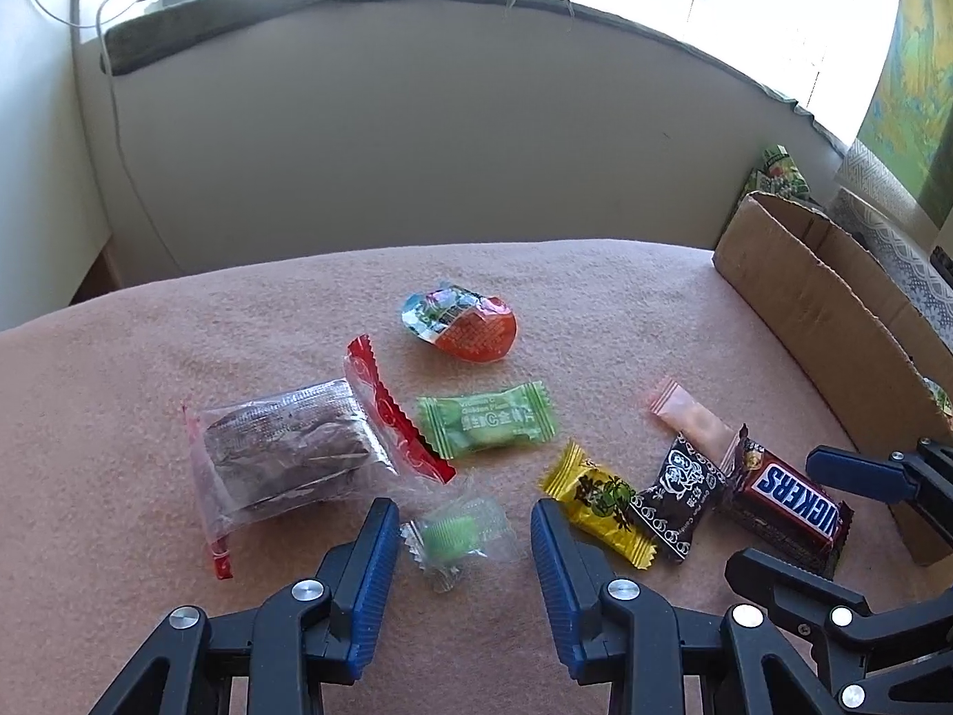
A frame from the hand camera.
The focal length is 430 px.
[request] What's the real length of the orange jelly cup at pixel 463,325, longest dimension?
1) 11.5 cm
2) 7.4 cm
3) 4.7 cm
4) 18.0 cm
[reply] 3) 4.7 cm
[request] So how far is the pink cloth-covered table at pixel 129,370 from the green pack at pixel 777,174?
1) 387.5 cm
2) 198.7 cm
3) 101.9 cm
4) 755.7 cm
[reply] 3) 101.9 cm
